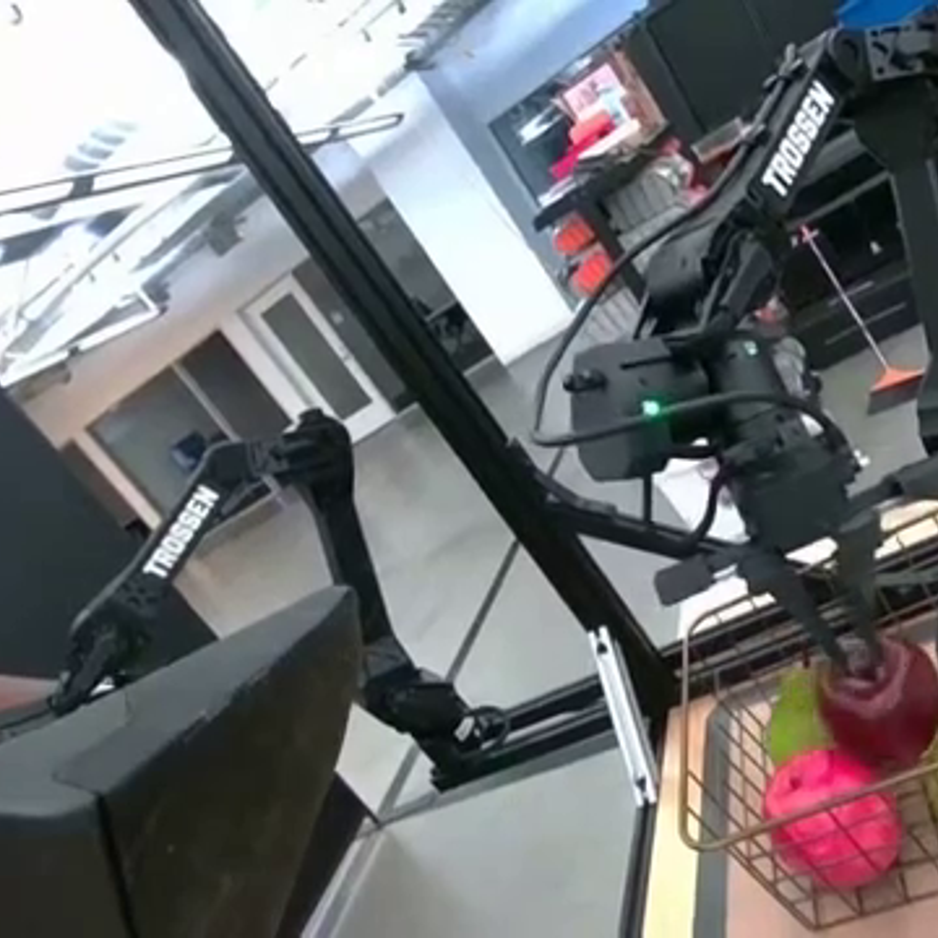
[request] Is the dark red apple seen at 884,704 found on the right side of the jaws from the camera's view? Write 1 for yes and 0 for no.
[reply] 1
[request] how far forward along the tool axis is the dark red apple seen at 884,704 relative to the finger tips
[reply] 309 mm
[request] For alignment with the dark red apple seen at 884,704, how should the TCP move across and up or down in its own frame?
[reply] right: 171 mm / down: 237 mm
